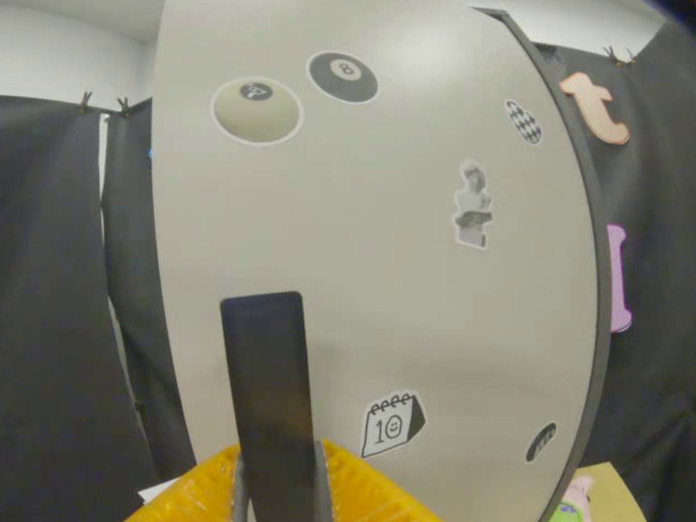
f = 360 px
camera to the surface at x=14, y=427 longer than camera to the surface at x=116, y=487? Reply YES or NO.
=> NO
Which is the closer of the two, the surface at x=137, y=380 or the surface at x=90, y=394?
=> The surface at x=90, y=394
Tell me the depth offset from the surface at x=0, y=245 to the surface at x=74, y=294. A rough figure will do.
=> 7 in
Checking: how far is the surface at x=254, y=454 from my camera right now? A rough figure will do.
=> 4 in
